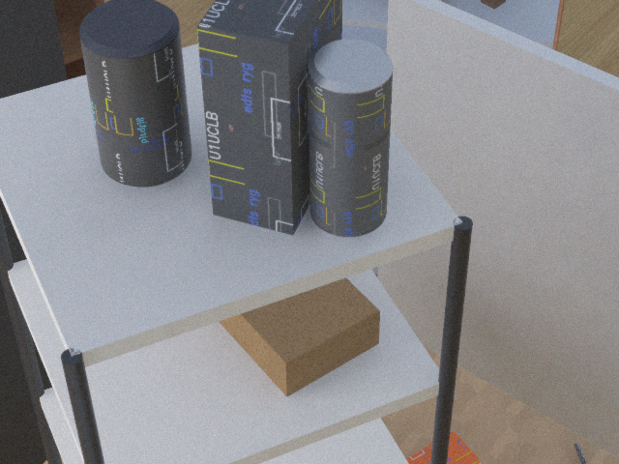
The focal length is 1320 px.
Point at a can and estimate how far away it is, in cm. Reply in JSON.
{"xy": [349, 136], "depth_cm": 83.2}
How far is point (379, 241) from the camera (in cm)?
89.9
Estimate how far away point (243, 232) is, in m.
0.907
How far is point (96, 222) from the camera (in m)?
0.915
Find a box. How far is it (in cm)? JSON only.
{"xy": [261, 104], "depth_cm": 83.0}
